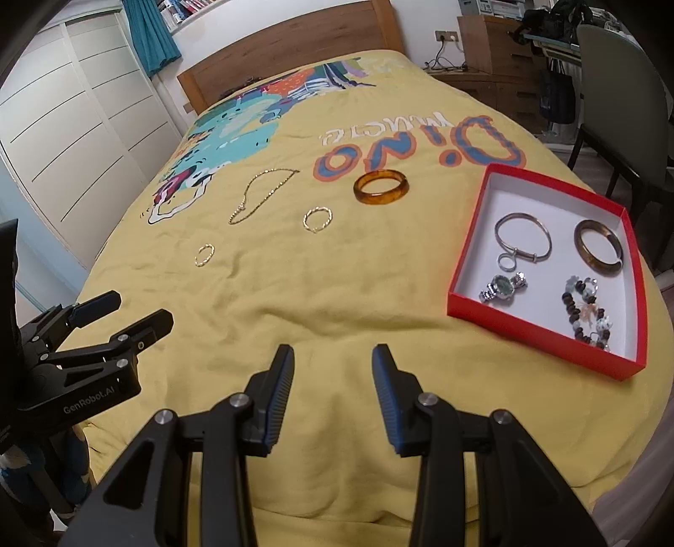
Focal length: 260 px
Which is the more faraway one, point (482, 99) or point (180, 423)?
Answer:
I think point (482, 99).
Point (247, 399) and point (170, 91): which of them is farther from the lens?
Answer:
Point (170, 91) is farther.
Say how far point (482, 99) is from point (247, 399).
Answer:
~180.3 cm
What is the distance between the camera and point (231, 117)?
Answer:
108.0 cm, roughly.
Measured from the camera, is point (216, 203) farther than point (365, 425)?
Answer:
Yep.
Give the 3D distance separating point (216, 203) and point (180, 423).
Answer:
I'd say 47.0 cm.
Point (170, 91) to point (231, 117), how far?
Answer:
Looks like 104.3 cm.
